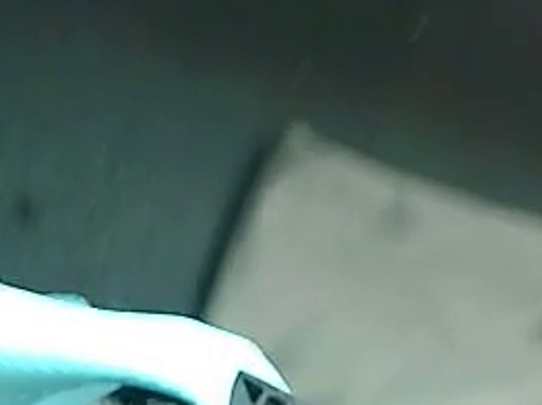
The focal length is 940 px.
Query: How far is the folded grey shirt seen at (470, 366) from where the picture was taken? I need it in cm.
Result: About 34.4 centimetres
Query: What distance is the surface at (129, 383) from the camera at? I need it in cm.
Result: About 12.7 centimetres
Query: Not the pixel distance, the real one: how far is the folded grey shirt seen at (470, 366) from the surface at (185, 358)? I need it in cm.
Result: About 23.5 centimetres
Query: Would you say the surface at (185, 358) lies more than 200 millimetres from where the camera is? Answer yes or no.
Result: No
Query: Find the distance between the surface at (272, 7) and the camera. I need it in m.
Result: About 0.373 metres
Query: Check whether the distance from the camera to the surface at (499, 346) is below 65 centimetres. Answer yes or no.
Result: Yes
